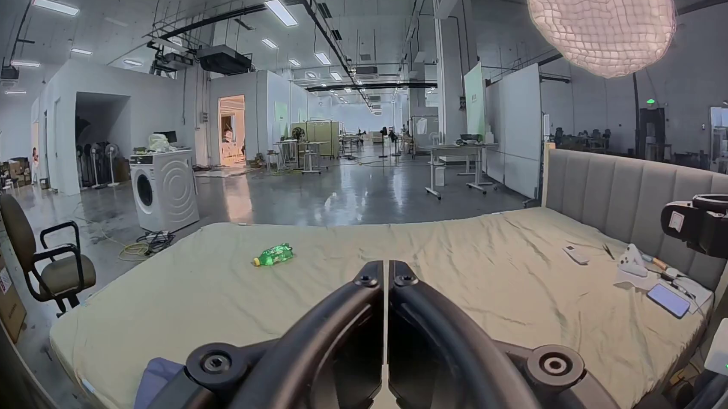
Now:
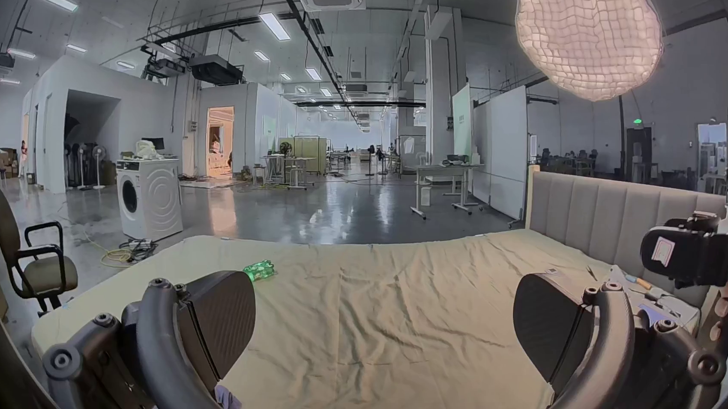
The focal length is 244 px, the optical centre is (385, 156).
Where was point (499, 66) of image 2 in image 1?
[510, 44]
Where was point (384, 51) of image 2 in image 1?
[393, 32]
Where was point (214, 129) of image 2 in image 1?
[226, 118]
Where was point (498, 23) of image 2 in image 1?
[508, 1]
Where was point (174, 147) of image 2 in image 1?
[187, 139]
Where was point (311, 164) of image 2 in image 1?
[324, 148]
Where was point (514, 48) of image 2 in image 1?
[525, 25]
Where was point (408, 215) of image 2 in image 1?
[423, 195]
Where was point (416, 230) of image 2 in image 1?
[432, 210]
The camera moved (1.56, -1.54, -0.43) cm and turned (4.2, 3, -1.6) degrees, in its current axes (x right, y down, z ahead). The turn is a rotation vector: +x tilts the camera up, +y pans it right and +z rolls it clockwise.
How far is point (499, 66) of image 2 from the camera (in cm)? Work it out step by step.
Same point in image 1: (510, 44)
Lens distortion: too large to triangulate
Depth ≈ 730.4 cm
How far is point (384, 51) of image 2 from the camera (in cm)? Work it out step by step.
Same point in image 1: (393, 32)
Lens distortion: too large to triangulate
Depth ≈ 795.3 cm
